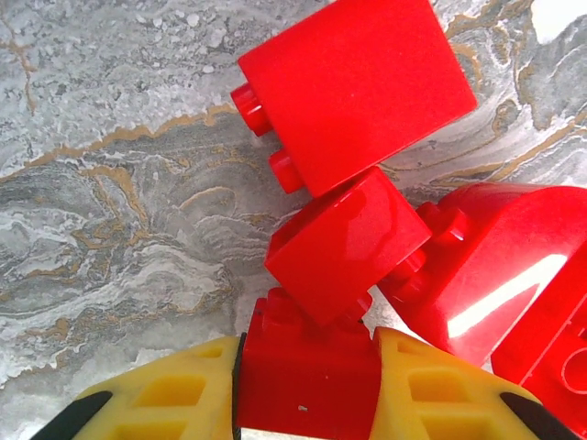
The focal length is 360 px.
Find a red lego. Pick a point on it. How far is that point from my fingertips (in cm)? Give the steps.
Where the fingertips would meet: at (303, 355), depth: about 9.3 cm
Red lego: at (363, 78), depth: about 7.0 cm
Forward = object depth - fingertip depth = 7.0 - 9.3 = -2.3 cm
Right of the fingertips: about 1.2 cm
Down from the fingertips: about -6.3 cm
Straight-line distance = sqrt(forward^2 + right^2 + down^2) = sqrt((-2.3)^2 + 1.2^2 + (-6.3)^2) = 6.8 cm
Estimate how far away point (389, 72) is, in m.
0.070
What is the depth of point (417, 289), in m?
0.081
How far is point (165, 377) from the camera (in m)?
0.069
